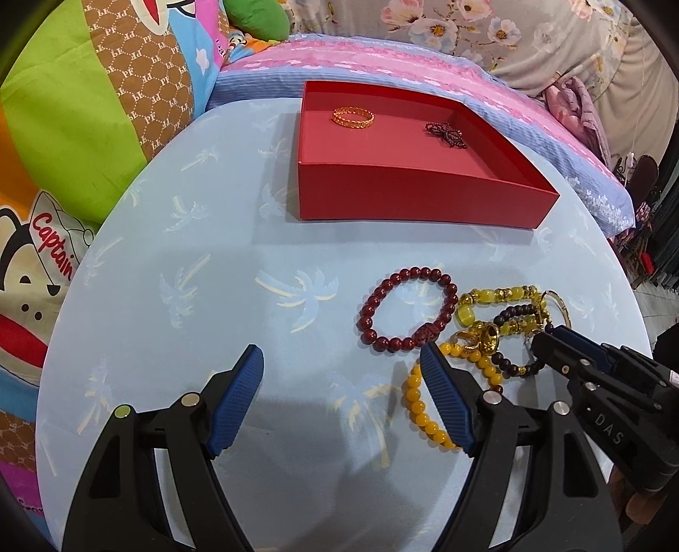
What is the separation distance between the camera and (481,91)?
1.652 feet

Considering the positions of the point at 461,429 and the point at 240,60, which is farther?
the point at 240,60

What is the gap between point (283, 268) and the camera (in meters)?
0.17

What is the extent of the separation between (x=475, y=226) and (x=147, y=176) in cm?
33.9

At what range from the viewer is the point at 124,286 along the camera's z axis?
14.3cm

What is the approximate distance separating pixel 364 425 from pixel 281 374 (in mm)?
50

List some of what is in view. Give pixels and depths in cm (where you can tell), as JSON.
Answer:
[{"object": "red tray", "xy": [416, 200], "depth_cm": 17.8}, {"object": "dark red bead bracelet", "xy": [407, 310]}, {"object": "gold ring", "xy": [352, 117]}, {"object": "yellow bead bracelet", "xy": [418, 408]}]

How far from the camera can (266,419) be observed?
0.372ft

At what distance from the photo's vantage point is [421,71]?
49.8cm

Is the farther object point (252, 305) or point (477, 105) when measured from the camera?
point (477, 105)

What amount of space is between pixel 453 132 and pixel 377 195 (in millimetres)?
235

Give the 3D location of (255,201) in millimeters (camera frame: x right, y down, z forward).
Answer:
(-69, -61, 199)

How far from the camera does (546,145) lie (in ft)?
1.29

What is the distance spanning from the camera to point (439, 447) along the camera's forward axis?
0.360ft

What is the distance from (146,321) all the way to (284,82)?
1.478 feet

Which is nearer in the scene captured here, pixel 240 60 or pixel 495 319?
pixel 495 319

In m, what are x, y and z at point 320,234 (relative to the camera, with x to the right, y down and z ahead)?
(-0.014, -0.029, 0.183)

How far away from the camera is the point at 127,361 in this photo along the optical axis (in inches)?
4.56
